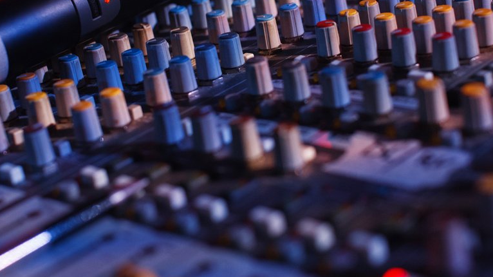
**Question:** how far between the fader knob cap at [288, 149] and the printed label on console at [398, 162]
Roughly is fine.
**Answer:** 0.04m

**Question:** How far is pixel [338, 140] away from pixel [172, 201]? Roughly is fine.
**Answer:** 0.08m

**Question:** the depth at the printed label on console at [398, 162]? Roughly is fine.
**Answer:** 0.50m

**Question:** Please estimate how far pixel [170, 263] lies from pixel [65, 232]. Roughly is fine.
**Answer:** 0.05m

**Question:** Need depth of the fader knob cap at [288, 149] from the camera. Roughly is fine.
**Answer:** 0.51m

**Question:** Pixel [170, 263]: less than 1m from camera? Reply YES or NO.
**Answer:** YES

